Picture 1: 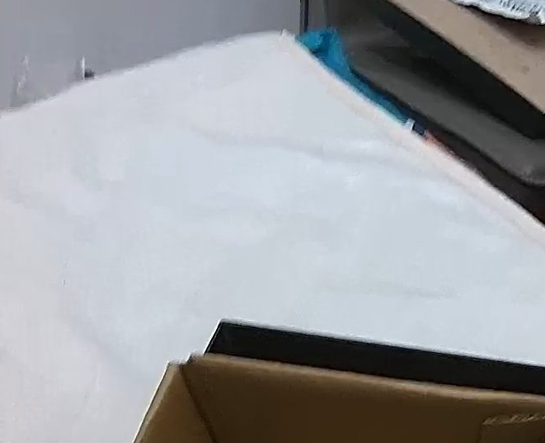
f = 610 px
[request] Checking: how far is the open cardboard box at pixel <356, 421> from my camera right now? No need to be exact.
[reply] Its depth is about 223 mm.
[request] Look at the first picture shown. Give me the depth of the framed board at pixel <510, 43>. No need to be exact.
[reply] It's roughly 677 mm from the lens.
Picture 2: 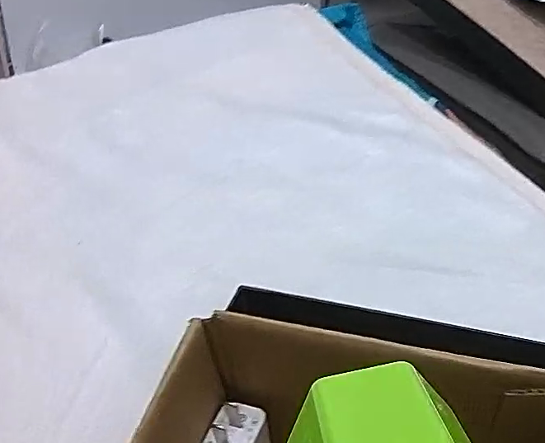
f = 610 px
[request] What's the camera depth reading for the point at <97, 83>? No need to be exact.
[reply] 604 mm from the camera.
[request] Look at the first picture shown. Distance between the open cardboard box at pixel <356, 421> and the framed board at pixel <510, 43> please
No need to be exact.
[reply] That's roughly 594 mm.
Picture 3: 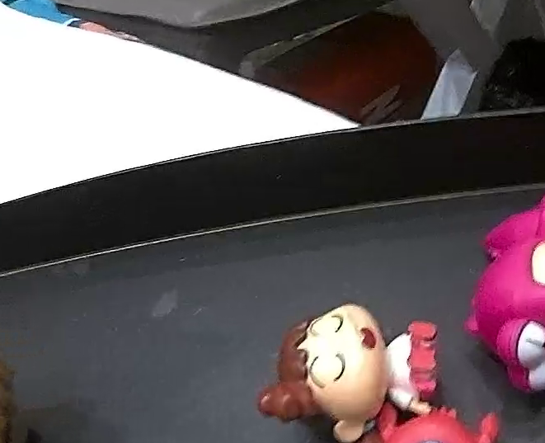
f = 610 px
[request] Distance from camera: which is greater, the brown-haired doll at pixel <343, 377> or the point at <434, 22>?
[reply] The point at <434, 22> sits farther back.
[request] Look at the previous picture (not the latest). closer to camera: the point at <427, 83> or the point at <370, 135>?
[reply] The point at <370, 135> is nearer.
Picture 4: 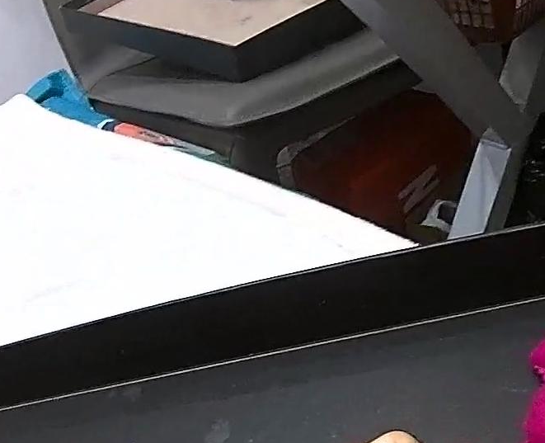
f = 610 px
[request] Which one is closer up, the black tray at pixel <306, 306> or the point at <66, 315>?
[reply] The black tray at pixel <306, 306>.
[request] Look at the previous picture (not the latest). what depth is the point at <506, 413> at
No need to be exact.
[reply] 148 mm or so.
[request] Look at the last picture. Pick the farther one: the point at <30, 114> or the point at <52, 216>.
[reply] I'd go with the point at <30, 114>.
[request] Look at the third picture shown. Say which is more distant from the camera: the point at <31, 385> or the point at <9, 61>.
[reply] The point at <9, 61>.
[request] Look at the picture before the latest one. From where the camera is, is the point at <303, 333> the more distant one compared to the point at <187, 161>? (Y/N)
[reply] N
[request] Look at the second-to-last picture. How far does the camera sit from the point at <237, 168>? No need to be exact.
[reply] Roughly 209 mm.
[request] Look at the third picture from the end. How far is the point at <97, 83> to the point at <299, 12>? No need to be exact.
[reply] I'd say 247 mm.
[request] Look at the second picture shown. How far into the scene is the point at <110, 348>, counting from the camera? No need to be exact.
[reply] It's roughly 338 mm from the lens.
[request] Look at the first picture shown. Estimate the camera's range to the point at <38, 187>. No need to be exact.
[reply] Looks like 518 mm.
